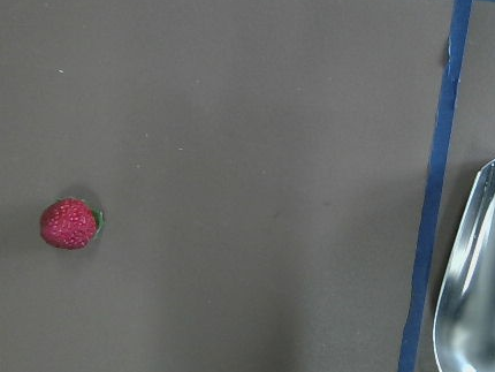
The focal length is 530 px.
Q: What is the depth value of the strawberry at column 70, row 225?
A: Around 12 inches.
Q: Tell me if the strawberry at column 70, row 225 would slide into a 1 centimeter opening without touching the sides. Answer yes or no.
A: No.
